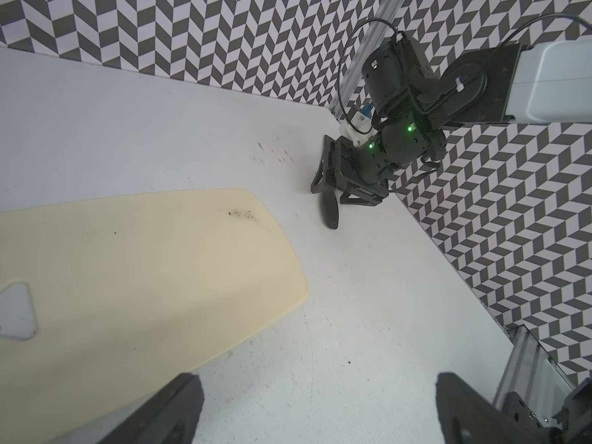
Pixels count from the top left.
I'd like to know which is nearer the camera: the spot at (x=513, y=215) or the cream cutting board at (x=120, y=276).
The cream cutting board at (x=120, y=276).
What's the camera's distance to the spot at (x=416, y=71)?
~0.28 meters.
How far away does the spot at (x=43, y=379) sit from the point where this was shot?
~0.16 meters.
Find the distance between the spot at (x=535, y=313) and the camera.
~0.56 meters.
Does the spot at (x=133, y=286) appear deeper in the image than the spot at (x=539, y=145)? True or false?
False.
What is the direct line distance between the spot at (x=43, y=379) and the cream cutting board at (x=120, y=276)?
~0.08 meters.
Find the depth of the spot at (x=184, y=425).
~0.08 meters.
